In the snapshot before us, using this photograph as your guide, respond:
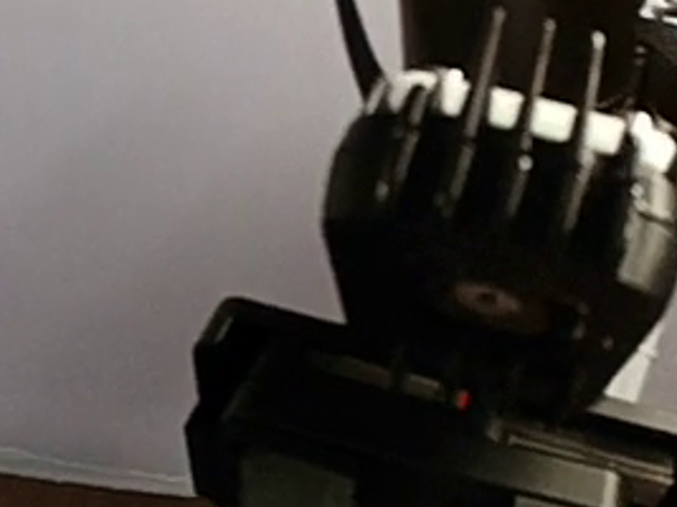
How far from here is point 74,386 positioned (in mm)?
706

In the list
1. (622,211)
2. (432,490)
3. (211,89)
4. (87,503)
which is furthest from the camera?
(87,503)

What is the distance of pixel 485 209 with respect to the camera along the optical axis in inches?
3.00

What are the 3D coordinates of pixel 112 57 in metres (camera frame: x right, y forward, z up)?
(-0.165, 0.606, 0.146)

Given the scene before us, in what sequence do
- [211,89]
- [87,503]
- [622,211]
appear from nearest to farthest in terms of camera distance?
[622,211], [211,89], [87,503]

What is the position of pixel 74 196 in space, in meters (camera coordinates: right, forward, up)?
(-0.205, 0.645, 0.046)

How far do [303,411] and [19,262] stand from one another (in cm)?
58.1

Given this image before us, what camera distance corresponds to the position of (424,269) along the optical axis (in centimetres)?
8.6

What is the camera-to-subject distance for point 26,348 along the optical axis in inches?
27.37

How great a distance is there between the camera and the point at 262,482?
13.8 cm

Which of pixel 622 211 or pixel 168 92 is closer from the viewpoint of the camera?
pixel 622 211

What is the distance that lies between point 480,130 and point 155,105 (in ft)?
1.865

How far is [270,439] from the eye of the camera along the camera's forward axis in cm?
14.4

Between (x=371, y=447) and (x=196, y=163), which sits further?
(x=196, y=163)

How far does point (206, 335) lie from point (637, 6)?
114mm

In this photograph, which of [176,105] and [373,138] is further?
[176,105]

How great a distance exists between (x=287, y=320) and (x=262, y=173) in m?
0.485

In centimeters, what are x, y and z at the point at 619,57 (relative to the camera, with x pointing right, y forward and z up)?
(6.1, 17.6, 4.3)

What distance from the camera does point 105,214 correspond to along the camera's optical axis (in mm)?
650

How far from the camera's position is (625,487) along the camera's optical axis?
0.140 metres

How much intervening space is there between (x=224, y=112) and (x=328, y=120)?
76mm

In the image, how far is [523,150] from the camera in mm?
77
